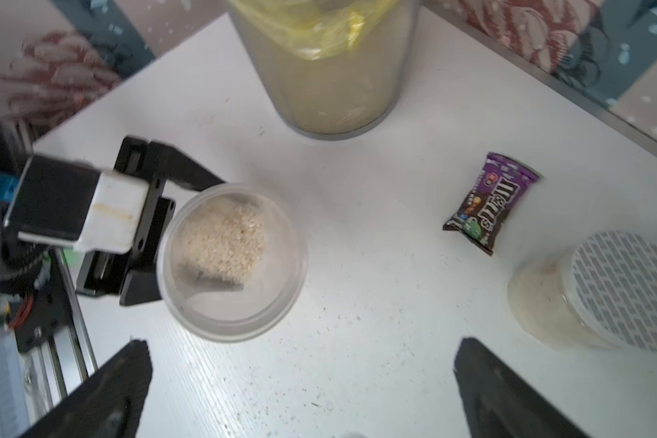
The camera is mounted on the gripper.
forward gap from the gripper tips along the tool axis to the dotted silver lid (centimeters) ... 11.2
L/R of the dotted silver lid w.r.t. gripper ... right
the purple candy packet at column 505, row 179 depth along approach from the jaw tips (centimeters) ... 28.5
